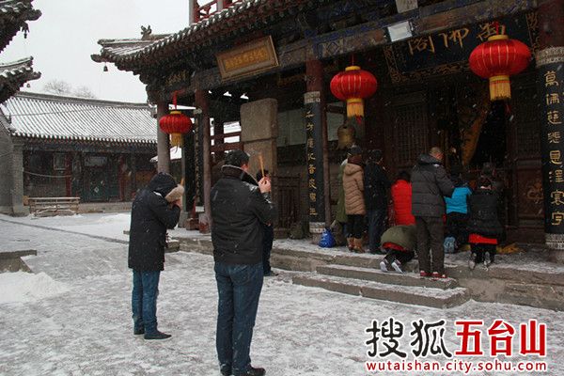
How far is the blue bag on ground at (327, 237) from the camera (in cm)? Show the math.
Edge pixels: (326, 228), (326, 247)
Actual size: about 31.2 cm
Size in pixels = 247 - 228 = 19 px
Focal length: about 450 px
Distance = focal length * actual size / size in pixels = 450 * 31.2 / 19 = 738.9 cm
